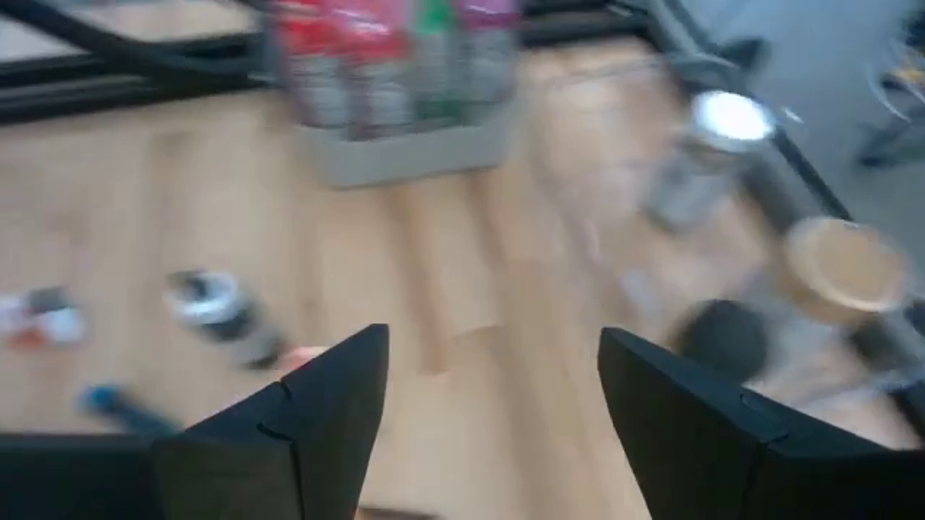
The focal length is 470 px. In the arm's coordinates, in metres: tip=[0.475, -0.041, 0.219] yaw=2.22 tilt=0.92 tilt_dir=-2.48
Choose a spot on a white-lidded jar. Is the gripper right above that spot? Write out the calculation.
White-lidded jar: pixel (730, 124)
Going straight down, the gripper lands at: (477, 479)
Error right in the image ≈ 0.167 m
Error up in the image ≈ 0.198 m
Image right, in the arm's axes = (cos(yaw), sin(yaw)) = (cos(2.22), sin(2.22)) = (-0.605, 0.797)
Image up, in the arm's axes = (-sin(yaw), cos(yaw)) = (-0.797, -0.605)
Move = error right * image right + error up * image up = 0.167 * (-0.605, 0.797) + 0.198 * (-0.797, -0.605) = (-0.259, 0.013) m
Target = tip + move = (0.475, -0.041) + (-0.259, 0.013) = (0.216, -0.028) m
Length of the move = sqrt((-0.259)^2 + 0.013^2) = 0.259 m
Lined up (within 0.02 m)? 0.259 >= 0.02, so no
